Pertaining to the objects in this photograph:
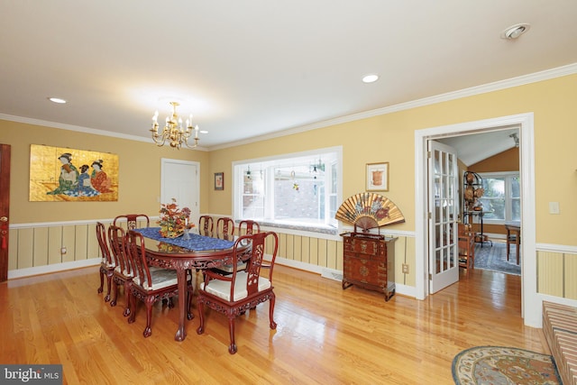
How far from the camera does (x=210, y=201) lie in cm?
626

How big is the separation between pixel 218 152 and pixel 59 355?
15.0 ft

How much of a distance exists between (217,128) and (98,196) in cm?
242

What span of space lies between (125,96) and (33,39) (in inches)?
42.9

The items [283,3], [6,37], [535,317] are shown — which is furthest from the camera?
[535,317]

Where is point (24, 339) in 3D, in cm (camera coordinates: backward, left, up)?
(-222, 225, -126)

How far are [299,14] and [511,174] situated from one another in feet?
28.3

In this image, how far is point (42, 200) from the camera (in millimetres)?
4059

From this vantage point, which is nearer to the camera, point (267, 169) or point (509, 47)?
point (509, 47)

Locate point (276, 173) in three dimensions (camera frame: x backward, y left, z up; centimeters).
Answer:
(-540, 25, 39)

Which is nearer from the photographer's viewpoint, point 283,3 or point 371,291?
point 283,3

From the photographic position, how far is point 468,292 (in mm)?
3396

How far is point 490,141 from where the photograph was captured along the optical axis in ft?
18.2

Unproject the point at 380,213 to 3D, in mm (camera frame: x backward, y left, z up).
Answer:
(-3391, -1203, -270)

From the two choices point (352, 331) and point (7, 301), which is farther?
point (7, 301)

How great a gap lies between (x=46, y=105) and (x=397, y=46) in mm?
4147

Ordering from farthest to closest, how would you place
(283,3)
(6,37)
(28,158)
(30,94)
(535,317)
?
(28,158)
(30,94)
(535,317)
(6,37)
(283,3)

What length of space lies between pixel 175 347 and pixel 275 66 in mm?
2551

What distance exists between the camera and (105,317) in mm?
2637

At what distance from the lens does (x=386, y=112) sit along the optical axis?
3.42 meters

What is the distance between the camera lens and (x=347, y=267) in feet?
11.3

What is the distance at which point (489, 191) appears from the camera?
26.1ft

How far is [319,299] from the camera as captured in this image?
315 cm
